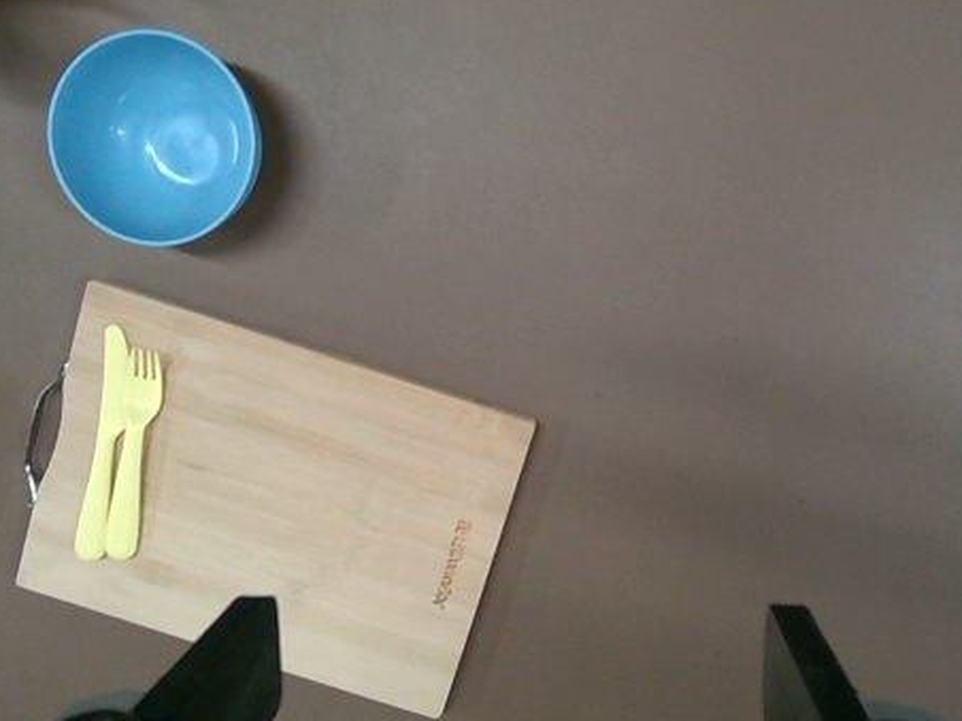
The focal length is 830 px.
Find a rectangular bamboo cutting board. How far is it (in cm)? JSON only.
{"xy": [313, 509], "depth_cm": 59.1}
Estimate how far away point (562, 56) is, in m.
0.564
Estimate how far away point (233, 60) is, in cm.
56.7
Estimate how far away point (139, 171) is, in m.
0.560
